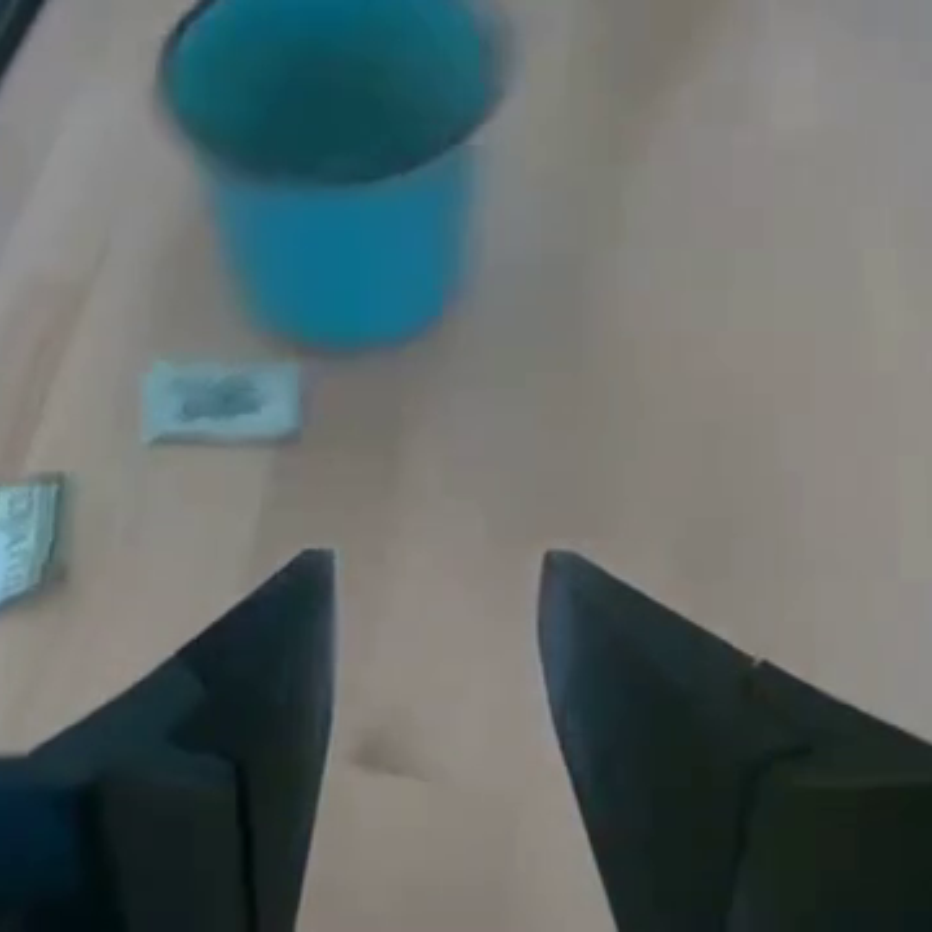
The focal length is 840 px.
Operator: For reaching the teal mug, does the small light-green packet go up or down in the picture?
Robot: up
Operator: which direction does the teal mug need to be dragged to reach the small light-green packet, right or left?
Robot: left
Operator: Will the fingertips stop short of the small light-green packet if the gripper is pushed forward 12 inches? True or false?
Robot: false
